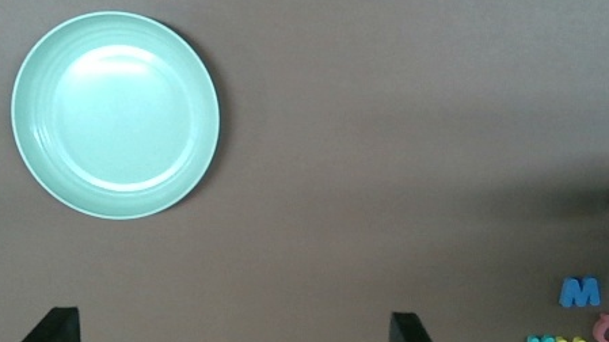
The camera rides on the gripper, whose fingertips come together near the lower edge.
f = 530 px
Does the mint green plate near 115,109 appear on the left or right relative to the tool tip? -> Going by the photo, left.
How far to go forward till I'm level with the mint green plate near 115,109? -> The mint green plate near 115,109: 35.9 centimeters.
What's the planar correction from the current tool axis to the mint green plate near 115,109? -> Move the gripper 14.1 centimeters to the left and 6.0 centimeters up.
